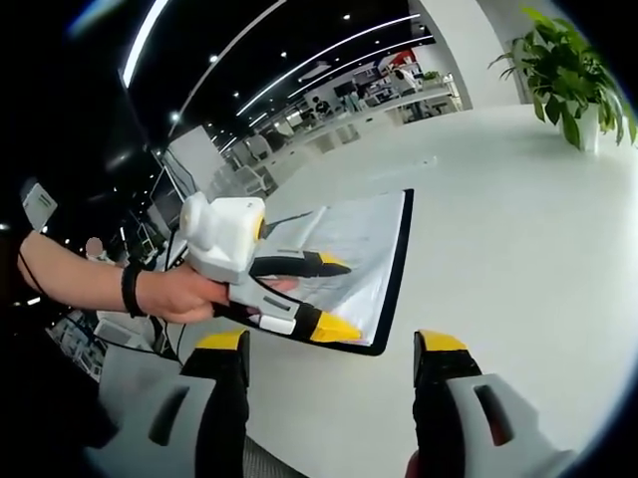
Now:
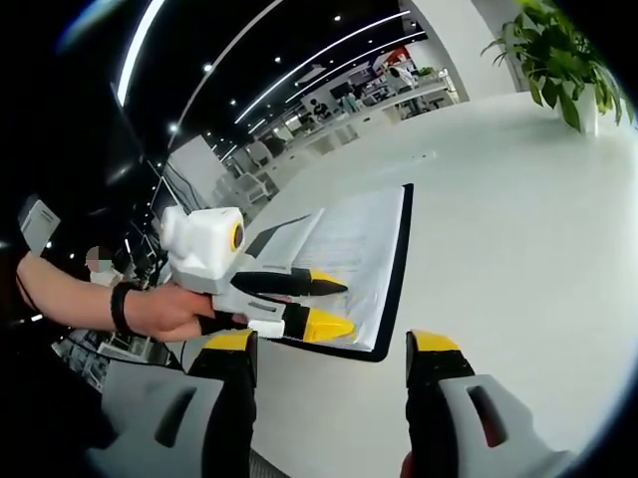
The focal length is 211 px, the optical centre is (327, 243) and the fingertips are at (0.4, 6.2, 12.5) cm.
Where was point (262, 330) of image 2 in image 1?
[273, 326]
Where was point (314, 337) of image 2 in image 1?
[321, 338]
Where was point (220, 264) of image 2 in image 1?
[245, 257]
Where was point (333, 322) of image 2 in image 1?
[341, 327]
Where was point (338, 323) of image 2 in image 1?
[345, 328]
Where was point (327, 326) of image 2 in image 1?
[335, 330]
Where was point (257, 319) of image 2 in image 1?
[270, 315]
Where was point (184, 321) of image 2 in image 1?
[197, 305]
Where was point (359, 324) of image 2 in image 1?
[358, 319]
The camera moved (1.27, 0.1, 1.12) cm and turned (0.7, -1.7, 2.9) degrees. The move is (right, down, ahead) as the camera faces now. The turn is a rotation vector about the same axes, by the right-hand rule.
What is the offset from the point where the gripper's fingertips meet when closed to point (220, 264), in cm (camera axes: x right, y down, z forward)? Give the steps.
Same point in image 1: (245, 257)
Lens distortion: too large to triangulate
Depth by eye ≈ 16.1 cm
Right of the camera ≈ -8.9 cm
Down from the camera ≈ 1.8 cm
Offset = (right, down, depth) - fingertips = (-8.9, 1.8, 16.1) - (0.4, 6.2, 12.5) = (-9.3, -4.4, 3.6) cm
Is that point where the fingertips would close? no
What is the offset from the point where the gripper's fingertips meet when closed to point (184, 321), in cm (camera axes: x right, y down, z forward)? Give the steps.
Same point in image 1: (197, 305)
Lens distortion: too large to triangulate
Depth by eye ≈ 16.9 cm
Right of the camera ≈ -14.5 cm
Down from the camera ≈ 8.0 cm
Offset = (right, down, depth) - fingertips = (-14.5, 8.0, 16.9) - (0.4, 6.2, 12.5) = (-14.9, 1.8, 4.4) cm
Is that point where the fingertips would close? no
